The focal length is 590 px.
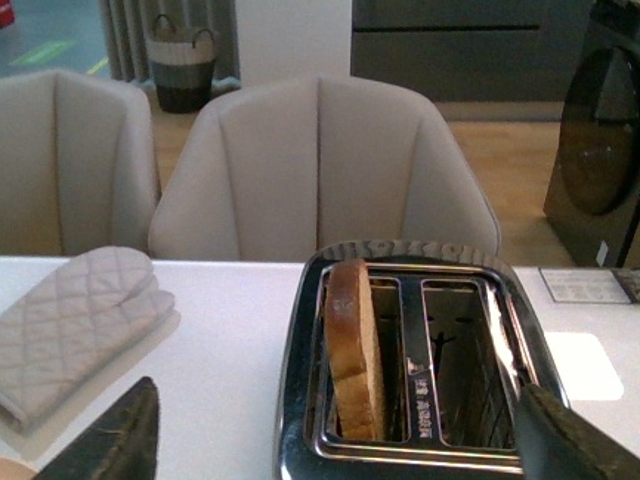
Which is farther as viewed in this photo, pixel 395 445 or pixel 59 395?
pixel 59 395

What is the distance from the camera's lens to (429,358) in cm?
33.7

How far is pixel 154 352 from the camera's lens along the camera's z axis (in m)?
0.612

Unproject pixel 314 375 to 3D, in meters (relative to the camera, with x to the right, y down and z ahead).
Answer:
(-0.004, 0.075, 0.323)

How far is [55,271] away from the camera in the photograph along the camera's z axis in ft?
2.239

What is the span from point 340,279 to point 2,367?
38.4cm

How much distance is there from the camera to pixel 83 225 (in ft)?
3.143

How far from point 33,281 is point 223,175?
30.4 centimetres

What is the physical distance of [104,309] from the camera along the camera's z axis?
0.629 m

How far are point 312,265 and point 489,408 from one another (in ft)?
0.504

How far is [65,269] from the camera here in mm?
687

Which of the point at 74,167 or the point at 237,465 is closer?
the point at 237,465

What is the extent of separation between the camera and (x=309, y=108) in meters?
0.890

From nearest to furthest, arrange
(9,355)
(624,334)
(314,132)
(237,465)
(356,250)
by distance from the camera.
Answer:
1. (356,250)
2. (237,465)
3. (9,355)
4. (624,334)
5. (314,132)

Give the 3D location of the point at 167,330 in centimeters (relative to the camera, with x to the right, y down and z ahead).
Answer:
(-17.0, 10.1, 64.4)

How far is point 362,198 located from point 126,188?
35.9 centimetres

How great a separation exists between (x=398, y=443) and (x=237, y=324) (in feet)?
1.309

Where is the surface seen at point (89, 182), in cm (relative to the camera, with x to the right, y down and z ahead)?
(-37.1, -9.3, 93.0)

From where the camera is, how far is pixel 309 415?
0.297 m

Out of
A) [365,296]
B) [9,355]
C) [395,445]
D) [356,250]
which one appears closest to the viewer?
[395,445]

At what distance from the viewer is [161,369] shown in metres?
0.590

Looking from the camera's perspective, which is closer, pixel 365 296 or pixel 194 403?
pixel 365 296

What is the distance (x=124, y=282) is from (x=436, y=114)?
504mm
